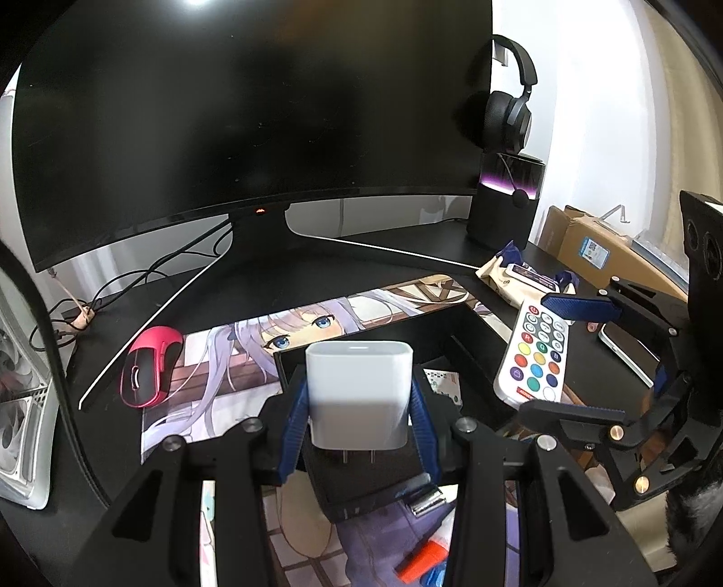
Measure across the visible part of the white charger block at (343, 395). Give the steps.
Physical span ~ 3.9 cm
Edge pixels: (308, 395), (409, 396)
Apparent span = sqrt((409 - 308)**2 + (396 - 395)**2) = 101 px
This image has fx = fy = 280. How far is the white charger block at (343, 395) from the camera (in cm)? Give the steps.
Distance = focal length * physical span / apparent span = 280 * 3.9 / 101 = 10.8 cm
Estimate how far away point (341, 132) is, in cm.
24.6
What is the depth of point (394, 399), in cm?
10.1
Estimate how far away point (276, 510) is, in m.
0.155
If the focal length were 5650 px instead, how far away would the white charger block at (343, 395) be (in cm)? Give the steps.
Distance = focal length * physical span / apparent span = 5650 * 3.9 / 101 = 218.2 cm
